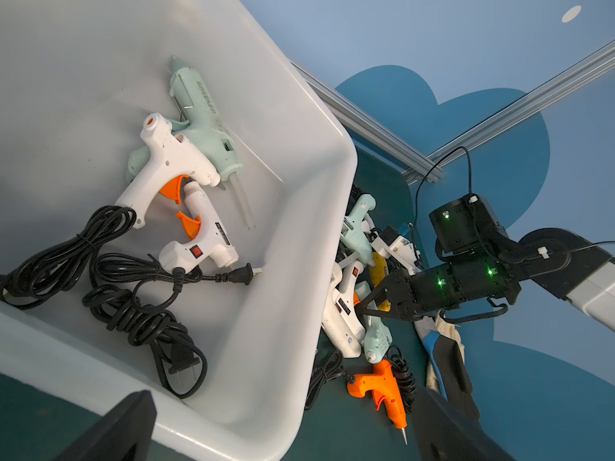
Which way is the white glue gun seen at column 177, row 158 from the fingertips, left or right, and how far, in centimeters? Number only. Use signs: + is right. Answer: -11.2
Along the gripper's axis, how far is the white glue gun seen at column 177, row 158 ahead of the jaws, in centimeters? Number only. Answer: 21.4
